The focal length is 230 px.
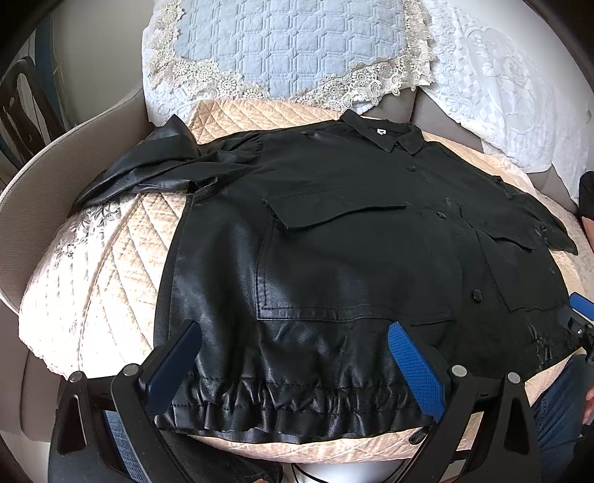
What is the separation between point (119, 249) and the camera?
0.189 meters

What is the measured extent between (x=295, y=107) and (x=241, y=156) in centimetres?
23.5

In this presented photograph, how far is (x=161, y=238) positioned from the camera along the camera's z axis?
203mm

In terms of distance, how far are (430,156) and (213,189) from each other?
0.406 meters

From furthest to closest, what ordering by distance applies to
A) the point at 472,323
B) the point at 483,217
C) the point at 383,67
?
the point at 383,67
the point at 483,217
the point at 472,323

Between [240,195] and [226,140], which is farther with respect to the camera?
[226,140]

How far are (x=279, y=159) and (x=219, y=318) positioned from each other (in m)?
0.232

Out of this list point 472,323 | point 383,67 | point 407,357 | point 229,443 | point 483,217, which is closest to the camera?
point 407,357

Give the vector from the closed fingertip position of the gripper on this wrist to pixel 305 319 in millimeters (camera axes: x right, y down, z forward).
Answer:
(8, 8, 16)

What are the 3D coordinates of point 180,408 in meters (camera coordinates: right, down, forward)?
(-0.070, 0.096, 0.105)

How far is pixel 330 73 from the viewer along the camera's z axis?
1.194 ft

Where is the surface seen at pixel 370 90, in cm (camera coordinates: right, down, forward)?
(16.5, -35.0, 37.7)

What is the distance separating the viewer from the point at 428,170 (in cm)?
33.0

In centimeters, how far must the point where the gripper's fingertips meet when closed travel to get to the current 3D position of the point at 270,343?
2.8

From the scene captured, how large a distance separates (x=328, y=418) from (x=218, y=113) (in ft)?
1.633

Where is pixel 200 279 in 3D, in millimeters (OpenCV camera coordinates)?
(-69, 19, 159)

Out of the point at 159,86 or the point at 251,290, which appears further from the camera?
the point at 159,86

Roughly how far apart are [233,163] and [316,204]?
0.411 ft

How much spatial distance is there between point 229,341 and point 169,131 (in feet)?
0.971

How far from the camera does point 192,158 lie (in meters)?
0.261

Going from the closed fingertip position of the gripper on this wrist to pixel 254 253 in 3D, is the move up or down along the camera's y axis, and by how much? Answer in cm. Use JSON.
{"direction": "up", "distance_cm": 3.5}

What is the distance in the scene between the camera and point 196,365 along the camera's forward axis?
0.403 ft

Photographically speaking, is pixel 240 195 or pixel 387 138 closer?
pixel 240 195

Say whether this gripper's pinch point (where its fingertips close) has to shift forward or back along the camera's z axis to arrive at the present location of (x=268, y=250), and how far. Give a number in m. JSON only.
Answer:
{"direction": "forward", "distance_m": 0.048}

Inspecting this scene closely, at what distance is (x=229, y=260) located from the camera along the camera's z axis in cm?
17.2

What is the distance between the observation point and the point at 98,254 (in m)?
0.188

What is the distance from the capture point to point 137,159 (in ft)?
0.766
